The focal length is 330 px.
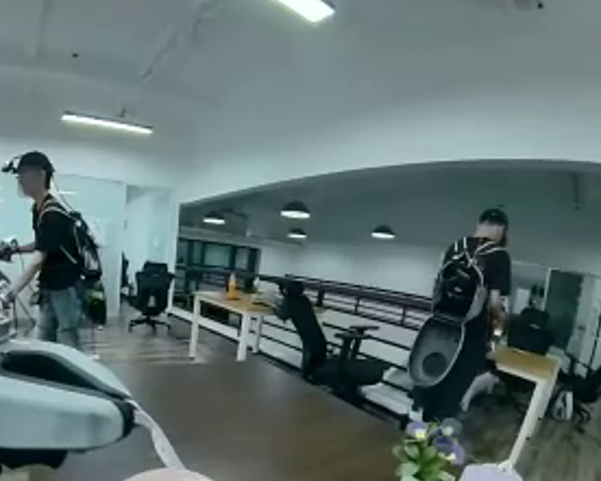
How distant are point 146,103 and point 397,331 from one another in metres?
4.555

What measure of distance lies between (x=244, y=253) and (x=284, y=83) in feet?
9.600

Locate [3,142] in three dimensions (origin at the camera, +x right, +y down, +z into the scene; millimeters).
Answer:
(-3753, -1679, 3364)

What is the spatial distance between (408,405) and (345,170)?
7.662 feet

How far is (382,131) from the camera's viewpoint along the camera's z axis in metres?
3.396

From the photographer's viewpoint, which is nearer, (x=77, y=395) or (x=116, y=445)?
(x=77, y=395)

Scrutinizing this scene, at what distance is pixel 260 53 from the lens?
12.404 ft

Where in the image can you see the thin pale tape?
(164,451)

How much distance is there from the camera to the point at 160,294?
420.2 cm

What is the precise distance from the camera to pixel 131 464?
0.380 metres

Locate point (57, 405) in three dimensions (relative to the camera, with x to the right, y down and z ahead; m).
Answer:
(-0.103, 0.069, 0.102)

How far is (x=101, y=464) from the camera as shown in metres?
0.354

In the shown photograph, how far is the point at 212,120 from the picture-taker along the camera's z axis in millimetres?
5102

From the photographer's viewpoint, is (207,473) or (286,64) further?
(286,64)

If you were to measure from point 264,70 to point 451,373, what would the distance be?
3.801m

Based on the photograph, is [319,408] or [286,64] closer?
[319,408]

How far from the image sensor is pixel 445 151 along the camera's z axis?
2.995 m

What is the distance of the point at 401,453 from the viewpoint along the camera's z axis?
0.443 meters
